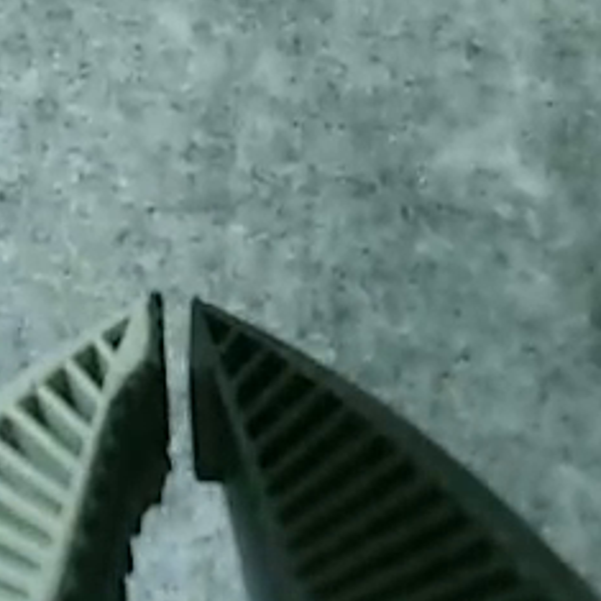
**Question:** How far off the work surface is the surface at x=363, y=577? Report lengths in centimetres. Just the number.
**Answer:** 6.7

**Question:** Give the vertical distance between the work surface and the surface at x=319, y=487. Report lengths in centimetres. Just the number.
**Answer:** 5.8

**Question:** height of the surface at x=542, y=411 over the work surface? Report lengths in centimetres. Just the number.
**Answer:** 0.0

